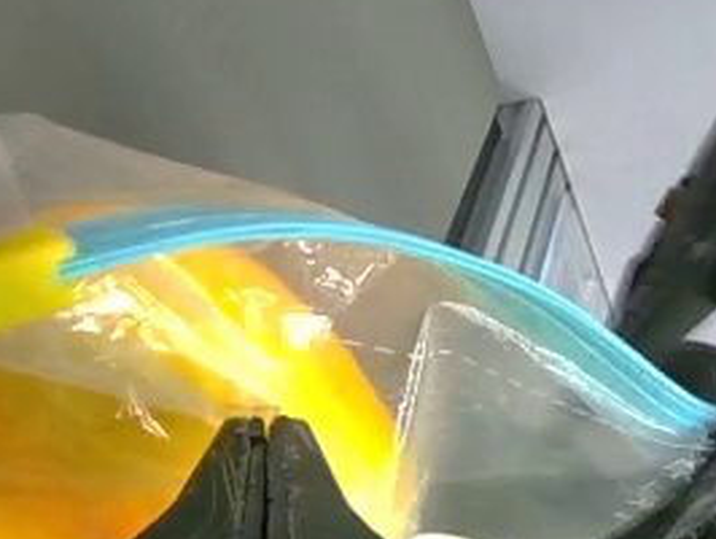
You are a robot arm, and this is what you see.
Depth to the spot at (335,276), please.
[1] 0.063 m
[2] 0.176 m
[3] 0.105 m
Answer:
2
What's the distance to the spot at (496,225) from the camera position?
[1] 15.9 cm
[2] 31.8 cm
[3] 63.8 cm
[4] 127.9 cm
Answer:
3
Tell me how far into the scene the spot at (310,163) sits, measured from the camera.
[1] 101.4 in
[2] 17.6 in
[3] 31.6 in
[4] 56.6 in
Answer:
2
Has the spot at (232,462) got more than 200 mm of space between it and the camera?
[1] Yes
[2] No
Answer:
2
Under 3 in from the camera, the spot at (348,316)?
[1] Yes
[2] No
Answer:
2
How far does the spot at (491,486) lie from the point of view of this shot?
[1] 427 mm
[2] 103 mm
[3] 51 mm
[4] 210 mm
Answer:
4
